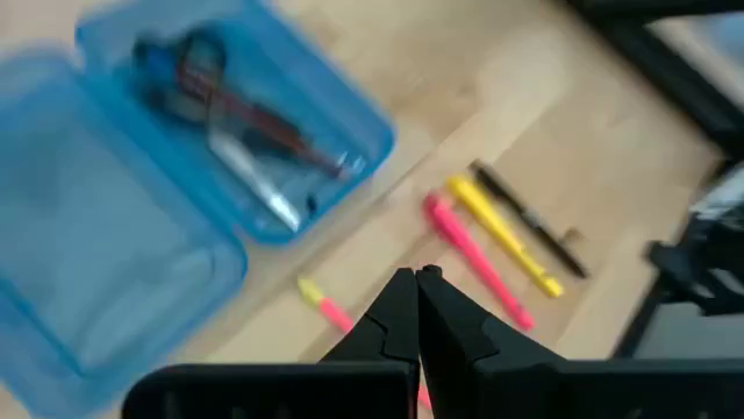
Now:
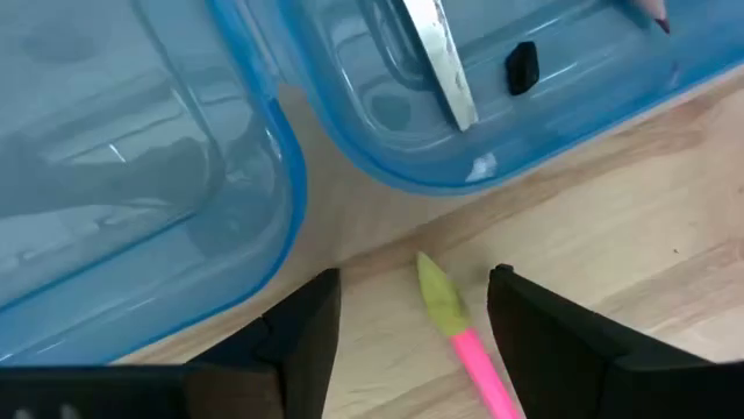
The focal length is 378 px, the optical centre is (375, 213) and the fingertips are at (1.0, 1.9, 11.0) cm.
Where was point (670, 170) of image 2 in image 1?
[382, 222]
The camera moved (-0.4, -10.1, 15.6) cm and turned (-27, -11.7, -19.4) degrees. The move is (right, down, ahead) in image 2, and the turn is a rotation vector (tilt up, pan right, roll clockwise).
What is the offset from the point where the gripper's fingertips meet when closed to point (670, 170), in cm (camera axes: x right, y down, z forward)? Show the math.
In image 1: (382, 222)
Lens distortion: small
Without the rotation = (382, 222) rotated by (27, 11.7, 19.4) degrees = (495, 49)
Parallax in x = 495 − 670 = -175 px
Pixels from centre = 495 − 375 = 120 px
Depth = (focal length × move right − pixels from centre × move ahead) / parallax = (378 × (-0.4) − 120 × 15.6) / (-175) = (-151.2 − 1872) / (-175) = -2023.2 / (-175) = 11.6 cm
Right of the camera = (x − centre x) × depth / focal length = (670 − 375) × 11.6 / 378 = 9.1 cm
Down from the camera = (y − centre y) × depth / focal length = (170 − 213) × 11.6 / 378 = -1.3 cm
Offset = (right, down, depth) − fingertips = (9.1, -1.3, 11.6) − (1.0, 1.9, 11.0) = (8.1, -3.2, 0.6) cm
If I closed now, would that point be between the fingertips? no
